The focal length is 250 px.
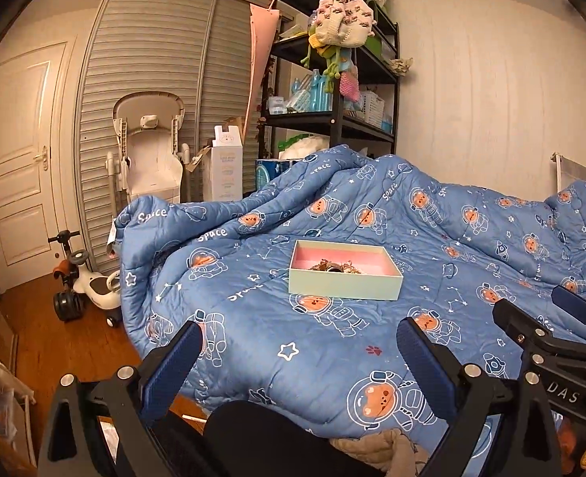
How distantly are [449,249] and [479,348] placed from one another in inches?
16.96

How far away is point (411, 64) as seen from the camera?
1.157 metres

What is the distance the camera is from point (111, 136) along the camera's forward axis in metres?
1.079

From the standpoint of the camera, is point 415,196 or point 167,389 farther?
point 415,196

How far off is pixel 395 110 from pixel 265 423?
1.809 metres

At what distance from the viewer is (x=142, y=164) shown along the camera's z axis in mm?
1277

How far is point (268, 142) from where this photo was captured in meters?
2.128

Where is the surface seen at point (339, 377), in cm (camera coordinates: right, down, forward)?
(5.3, 15.9, 24.5)

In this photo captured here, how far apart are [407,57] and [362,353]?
6.228 ft

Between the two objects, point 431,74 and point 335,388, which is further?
point 431,74

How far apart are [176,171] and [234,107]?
79.5 cm

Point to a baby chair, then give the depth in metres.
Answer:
[149,146], 1.285 metres

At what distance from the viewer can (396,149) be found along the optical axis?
1541mm

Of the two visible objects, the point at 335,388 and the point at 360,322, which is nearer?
the point at 335,388

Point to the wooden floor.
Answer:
(42, 341)

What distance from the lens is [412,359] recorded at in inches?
3.40

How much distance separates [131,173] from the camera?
121.1 centimetres

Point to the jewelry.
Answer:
[333,266]

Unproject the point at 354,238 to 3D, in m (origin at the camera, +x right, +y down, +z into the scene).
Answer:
(0.175, -0.001, 0.685)

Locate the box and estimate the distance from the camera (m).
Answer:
(345, 286), 0.404 m

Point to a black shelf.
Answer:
[333,117]

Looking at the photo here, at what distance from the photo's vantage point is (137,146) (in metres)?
1.214

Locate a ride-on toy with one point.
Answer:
[88, 285]
